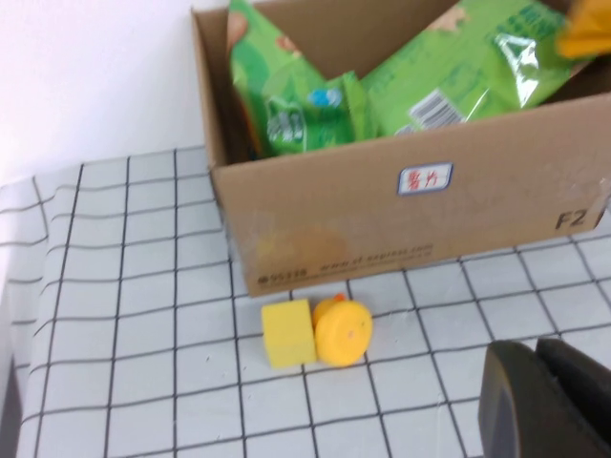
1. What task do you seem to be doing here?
I seem to be moving packets into or out of a cardboard box.
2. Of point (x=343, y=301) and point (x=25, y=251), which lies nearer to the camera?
Point (x=343, y=301) sits closer.
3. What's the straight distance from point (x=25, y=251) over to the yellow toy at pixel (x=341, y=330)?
They're about 33.3 centimeters apart.
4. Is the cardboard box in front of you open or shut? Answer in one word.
Open
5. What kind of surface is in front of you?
A white surface with a dark grid pattern
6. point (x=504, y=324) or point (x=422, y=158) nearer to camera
Point (x=422, y=158).
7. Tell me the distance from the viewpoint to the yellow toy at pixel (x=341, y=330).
The depth is 41.4 centimeters.
